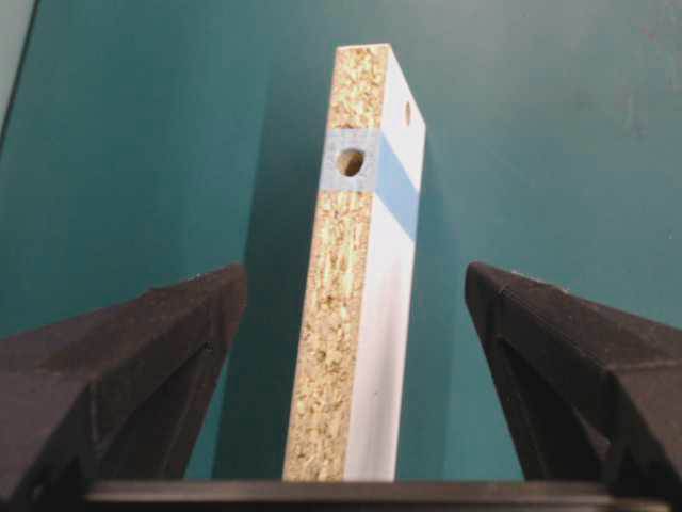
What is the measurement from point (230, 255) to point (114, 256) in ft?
0.157

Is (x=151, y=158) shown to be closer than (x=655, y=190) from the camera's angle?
No

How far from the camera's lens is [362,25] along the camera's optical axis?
0.247 metres

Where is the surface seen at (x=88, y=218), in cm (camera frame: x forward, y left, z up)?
(26.2, 9.3, 1.3)

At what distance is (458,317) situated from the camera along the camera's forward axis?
0.693ft

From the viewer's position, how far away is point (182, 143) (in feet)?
0.846

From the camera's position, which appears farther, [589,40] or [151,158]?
[151,158]

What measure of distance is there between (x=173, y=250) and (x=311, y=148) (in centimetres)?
6.3

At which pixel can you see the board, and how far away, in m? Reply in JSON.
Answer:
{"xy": [358, 309], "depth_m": 0.167}

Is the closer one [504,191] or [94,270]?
[504,191]

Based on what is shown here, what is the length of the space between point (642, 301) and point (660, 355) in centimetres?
11.9

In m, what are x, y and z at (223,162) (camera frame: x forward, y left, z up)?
(0.251, 0.039, 0.033)

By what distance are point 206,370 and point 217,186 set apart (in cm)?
12.8

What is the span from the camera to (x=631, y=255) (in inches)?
7.87

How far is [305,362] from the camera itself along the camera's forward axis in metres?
0.168

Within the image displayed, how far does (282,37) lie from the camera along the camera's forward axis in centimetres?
25.6

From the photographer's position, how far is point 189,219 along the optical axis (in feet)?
0.817

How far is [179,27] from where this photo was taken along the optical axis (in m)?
0.272
